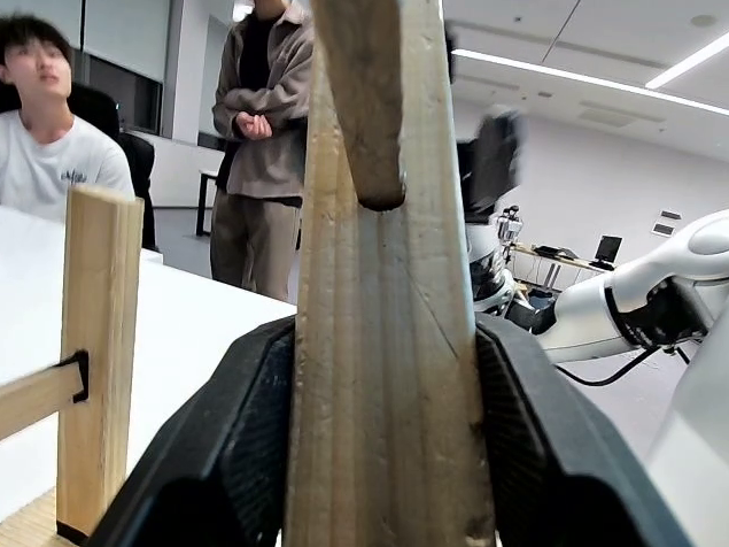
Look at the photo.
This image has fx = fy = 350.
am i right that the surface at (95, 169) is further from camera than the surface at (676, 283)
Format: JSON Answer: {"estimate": true}
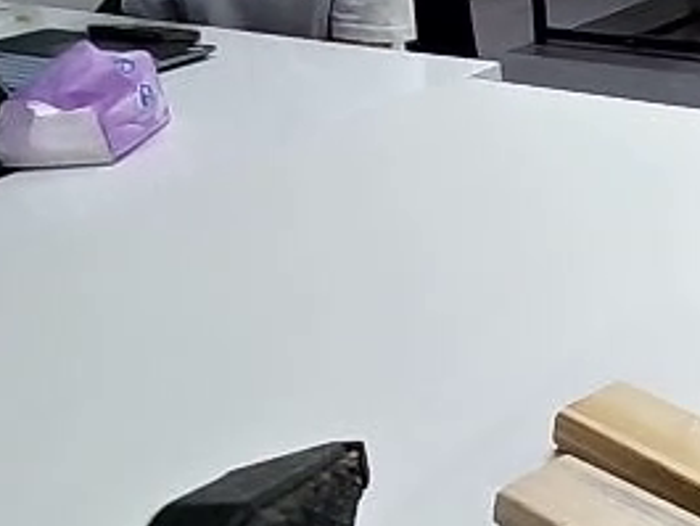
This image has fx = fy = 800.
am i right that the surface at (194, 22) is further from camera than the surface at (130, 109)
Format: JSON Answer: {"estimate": true}
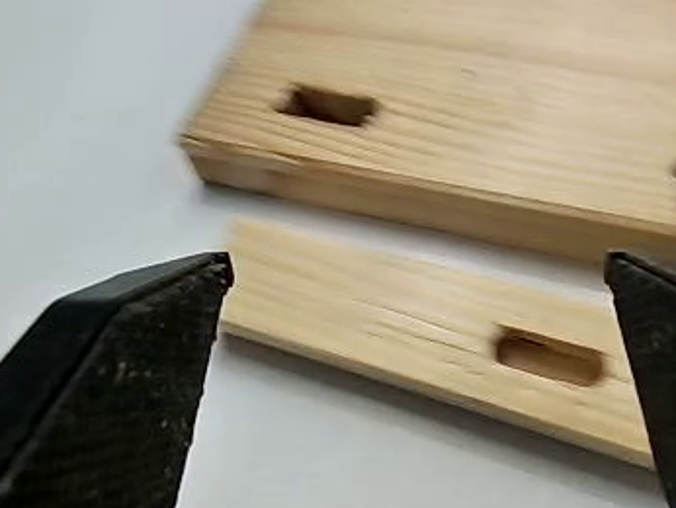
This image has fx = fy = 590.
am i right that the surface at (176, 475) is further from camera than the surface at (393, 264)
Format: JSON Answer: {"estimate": false}
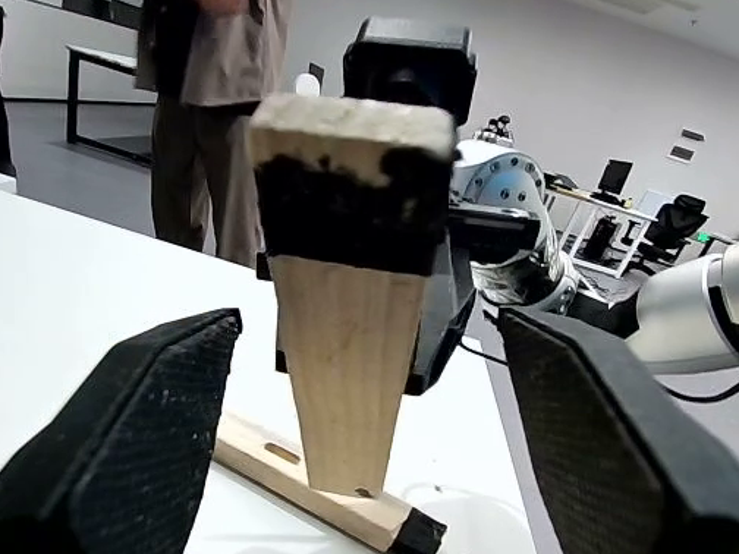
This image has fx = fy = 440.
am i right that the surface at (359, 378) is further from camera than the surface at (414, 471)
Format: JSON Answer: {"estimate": false}
